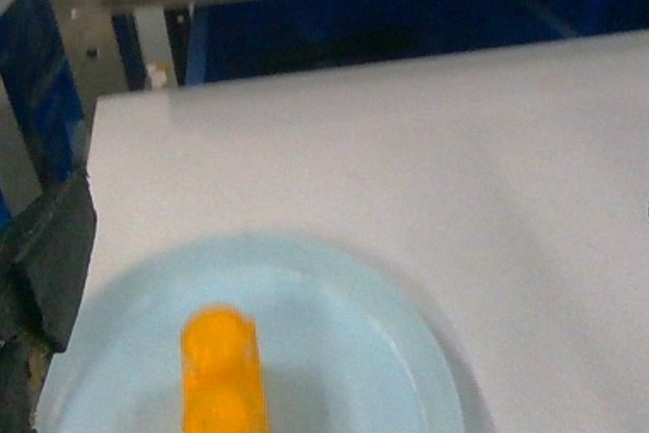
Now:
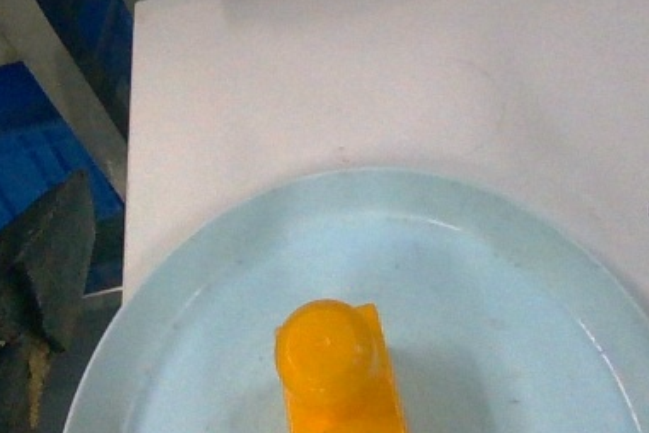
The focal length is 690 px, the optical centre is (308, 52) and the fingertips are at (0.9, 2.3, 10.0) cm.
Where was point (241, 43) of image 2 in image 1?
[180, 139]
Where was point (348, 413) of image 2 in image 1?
[226, 379]
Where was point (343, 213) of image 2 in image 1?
[241, 269]
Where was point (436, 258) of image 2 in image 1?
[305, 304]
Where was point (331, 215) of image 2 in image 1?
[232, 270]
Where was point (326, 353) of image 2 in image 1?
[216, 338]
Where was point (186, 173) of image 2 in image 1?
[123, 233]
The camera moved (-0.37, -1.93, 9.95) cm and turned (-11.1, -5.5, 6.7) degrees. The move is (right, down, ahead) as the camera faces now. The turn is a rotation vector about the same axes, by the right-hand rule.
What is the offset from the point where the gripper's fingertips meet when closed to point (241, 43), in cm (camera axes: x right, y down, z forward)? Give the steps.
In image 1: (180, 139)
Lens distortion: small
Corrected for the turn = (180, 139) rotated by (11.1, 5.5, -6.7) degrees = (251, 15)
Disparity in y = 15 - 43 = -28 px
Pixels from centre = 15 - 52 = -37 px
Depth = (focal length × move down - pixels from centre × move ahead) / disparity = (690 × (-1.93) - (-37) × 9.95) / (-28) = (-1331.7 - (-368.15)) / (-28) = -963.55 / (-28) = 34.4 cm
Right of the camera = (x - centre x) × depth / focal length = (241 - 308) × 34.4 / 690 = -3.3 cm
Down from the camera = (y - centre y) × depth / focal length = (43 - 52) × 34.4 / 690 = -0.4 cm
Offset = (right, down, depth) - fingertips = (-3.3, -0.4, 34.4) - (0.9, 2.3, 10.0) = (-4.2, -2.7, 24.4) cm
Would closing now pinch that exact spot? no
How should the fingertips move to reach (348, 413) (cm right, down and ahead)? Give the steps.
In image 1: (226, 379)
Lens distortion: small
Corrected for the turn = (226, 379) rotated by (11.1, 5.5, -6.7) degrees = (324, 229)
Disparity in y = 229 - 413 = -184 px
Pixels from centre = 229 - 52 = 177 px
Depth = (focal length × move down - pixels from centre × move ahead) / disparity = (690 × (-1.93) - 177 × 9.95) / (-184) = (-1331.7 - 1761.15) / (-184) = -3092.85 / (-184) = 16.8 cm
Right of the camera = (x - centre x) × depth / focal length = (348 - 308) × 16.8 / 690 = 1.0 cm
Down from the camera = (y - centre y) × depth / focal length = (413 - 52) × 16.8 / 690 = 8.8 cm
Offset = (right, down, depth) - fingertips = (1.0, 8.8, 16.8) - (0.9, 2.3, 10.0) = (0.1, 6.5, 6.8) cm
Would closing now pinch that exact spot? no
